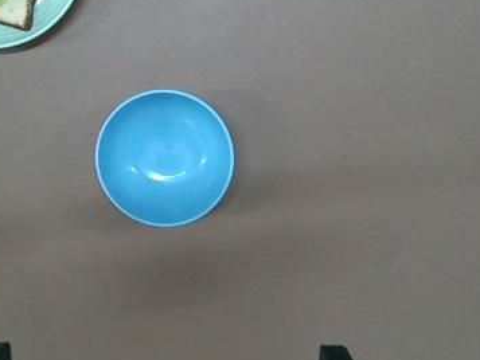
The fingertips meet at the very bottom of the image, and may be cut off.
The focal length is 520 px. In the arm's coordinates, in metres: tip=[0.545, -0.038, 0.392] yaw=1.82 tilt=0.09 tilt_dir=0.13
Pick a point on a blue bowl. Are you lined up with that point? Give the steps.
Blue bowl: pixel (164, 155)
Going straight down, the gripper lands at: (194, 152)
Gap right in the image ~ -0.032 m
Gap up in the image ~ -0.003 m
Image right, in the arm's axes = (cos(yaw), sin(yaw)) = (cos(1.82), sin(1.82)) = (-0.247, 0.969)
Image up, in the arm's axes = (-sin(yaw), cos(yaw)) = (-0.969, -0.247)
Move = gap right * image right + gap up * image up = -0.032 * (-0.247, 0.969) + (-0.003) * (-0.969, -0.247) = (0.011, -0.030) m
Target = tip + move = (0.545, -0.038) + (0.011, -0.030) = (0.556, -0.068) m
Length of the move = sqrt(0.011**2 + (-0.030)**2) = 0.032 m
Lined up (within 0.02 m)? 0.032 >= 0.02, so no
